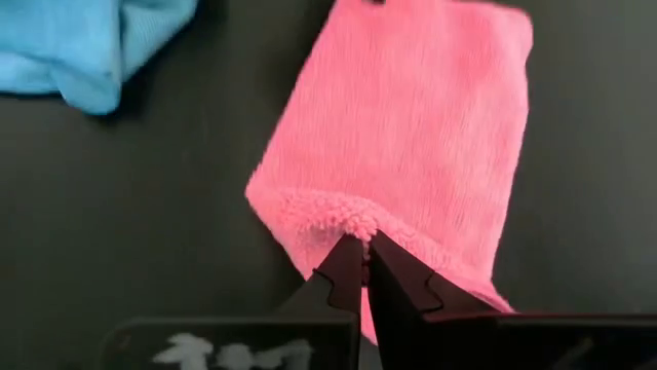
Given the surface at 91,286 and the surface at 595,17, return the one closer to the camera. surface at 91,286
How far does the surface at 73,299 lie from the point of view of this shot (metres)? 0.176
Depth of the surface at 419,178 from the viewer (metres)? 0.204
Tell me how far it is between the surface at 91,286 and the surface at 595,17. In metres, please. 0.397
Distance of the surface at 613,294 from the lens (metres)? 0.205
